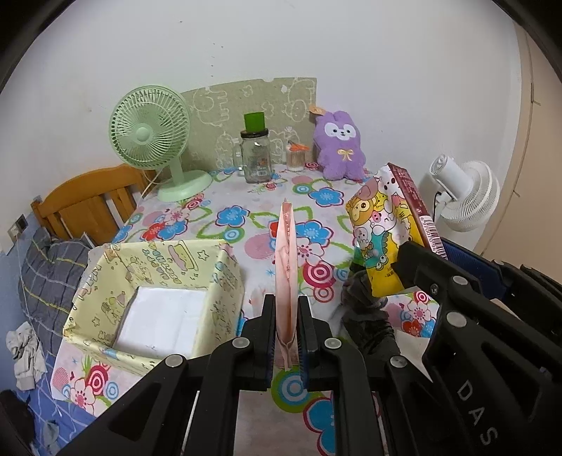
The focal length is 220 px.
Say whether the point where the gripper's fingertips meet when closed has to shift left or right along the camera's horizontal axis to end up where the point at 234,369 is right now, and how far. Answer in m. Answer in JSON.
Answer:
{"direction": "left", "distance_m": 0.017}

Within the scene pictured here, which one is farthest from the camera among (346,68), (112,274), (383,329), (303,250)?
(346,68)

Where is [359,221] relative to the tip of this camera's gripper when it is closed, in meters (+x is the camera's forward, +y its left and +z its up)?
(0.005, -0.051, 0.050)

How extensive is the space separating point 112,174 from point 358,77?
2.905ft

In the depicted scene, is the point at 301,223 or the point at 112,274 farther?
the point at 301,223

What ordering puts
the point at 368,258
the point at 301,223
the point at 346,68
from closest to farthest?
the point at 368,258, the point at 301,223, the point at 346,68

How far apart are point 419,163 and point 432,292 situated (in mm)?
816

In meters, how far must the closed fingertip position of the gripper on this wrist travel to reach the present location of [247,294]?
0.178

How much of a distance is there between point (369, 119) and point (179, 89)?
0.599 m

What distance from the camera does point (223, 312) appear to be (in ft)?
0.665

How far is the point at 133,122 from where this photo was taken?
0.325 meters

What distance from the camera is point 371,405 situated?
4.5cm

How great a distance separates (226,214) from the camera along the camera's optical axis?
1.489 ft

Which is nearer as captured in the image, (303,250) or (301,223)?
(303,250)

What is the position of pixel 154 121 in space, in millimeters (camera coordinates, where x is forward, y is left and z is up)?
(342, 273, 263)

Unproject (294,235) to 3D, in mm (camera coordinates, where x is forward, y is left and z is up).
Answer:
(109, -6, 5)

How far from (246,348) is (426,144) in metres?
0.874

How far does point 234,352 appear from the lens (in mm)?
71

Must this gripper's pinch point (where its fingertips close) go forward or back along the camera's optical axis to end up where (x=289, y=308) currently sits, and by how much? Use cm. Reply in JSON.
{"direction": "back", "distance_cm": 3.8}

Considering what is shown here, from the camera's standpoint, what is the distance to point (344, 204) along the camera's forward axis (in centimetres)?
45.6

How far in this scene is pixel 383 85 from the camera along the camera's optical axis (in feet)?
1.595

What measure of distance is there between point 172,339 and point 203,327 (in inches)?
4.87

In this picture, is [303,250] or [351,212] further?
[303,250]

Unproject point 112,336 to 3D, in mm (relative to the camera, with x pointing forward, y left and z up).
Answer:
(214, 241, -130)

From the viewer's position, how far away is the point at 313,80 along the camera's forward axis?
488 millimetres

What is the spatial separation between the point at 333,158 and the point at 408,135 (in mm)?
355

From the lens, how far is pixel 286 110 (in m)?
0.551
